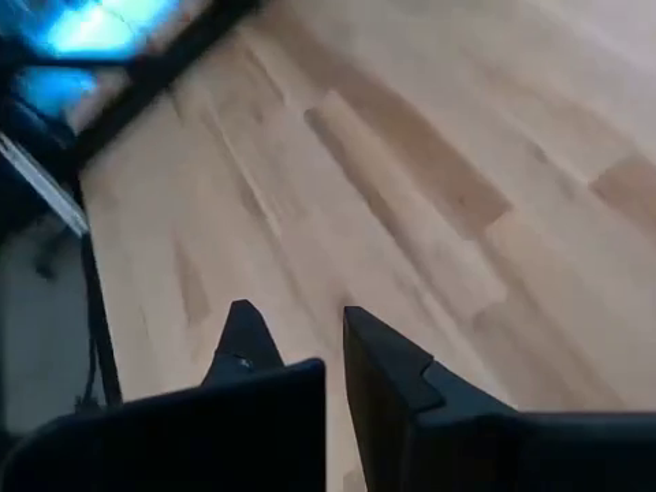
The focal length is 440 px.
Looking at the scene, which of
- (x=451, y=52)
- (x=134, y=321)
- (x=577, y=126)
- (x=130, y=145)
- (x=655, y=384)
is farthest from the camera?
(x=130, y=145)

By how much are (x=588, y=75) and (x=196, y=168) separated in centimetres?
40.5

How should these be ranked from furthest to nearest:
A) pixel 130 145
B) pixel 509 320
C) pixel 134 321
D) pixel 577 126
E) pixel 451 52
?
pixel 130 145
pixel 134 321
pixel 451 52
pixel 577 126
pixel 509 320

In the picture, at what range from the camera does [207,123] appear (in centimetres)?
55.2

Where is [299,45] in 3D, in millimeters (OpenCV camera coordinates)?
(-34, -239, 525)

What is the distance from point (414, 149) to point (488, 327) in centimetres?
16.8

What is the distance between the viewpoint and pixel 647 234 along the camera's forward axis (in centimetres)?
29.2

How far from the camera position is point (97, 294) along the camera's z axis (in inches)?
20.65

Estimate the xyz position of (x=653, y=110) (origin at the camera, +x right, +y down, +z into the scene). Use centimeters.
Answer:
(22.8, -9.5, 31.8)

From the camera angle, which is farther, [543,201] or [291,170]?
[291,170]

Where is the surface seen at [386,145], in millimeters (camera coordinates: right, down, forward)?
(53, -93, 412)

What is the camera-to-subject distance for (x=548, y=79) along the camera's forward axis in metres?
0.36

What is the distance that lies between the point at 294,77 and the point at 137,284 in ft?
0.98

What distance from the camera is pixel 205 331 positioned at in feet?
1.40

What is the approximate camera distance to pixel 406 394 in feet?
0.23

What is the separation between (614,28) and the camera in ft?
1.16

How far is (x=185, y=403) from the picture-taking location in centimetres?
4.8

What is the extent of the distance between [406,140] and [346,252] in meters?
0.12

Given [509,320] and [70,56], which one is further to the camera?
[70,56]

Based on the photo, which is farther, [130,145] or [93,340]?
[130,145]

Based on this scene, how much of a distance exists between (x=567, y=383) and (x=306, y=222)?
245 millimetres

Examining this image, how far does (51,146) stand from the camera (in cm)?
61.1

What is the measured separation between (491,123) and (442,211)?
85 mm
